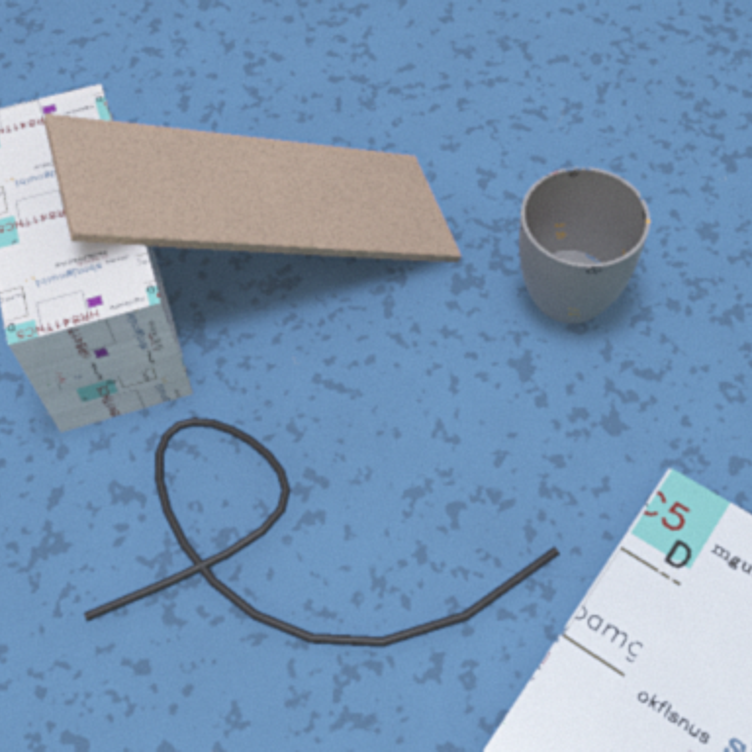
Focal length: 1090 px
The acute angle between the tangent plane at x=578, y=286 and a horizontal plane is 87 degrees.
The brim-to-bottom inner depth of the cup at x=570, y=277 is 45 mm.
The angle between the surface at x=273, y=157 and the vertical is 62 degrees.
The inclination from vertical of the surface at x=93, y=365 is 0 degrees.
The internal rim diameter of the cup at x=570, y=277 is 47 mm.
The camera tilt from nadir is 31 degrees.
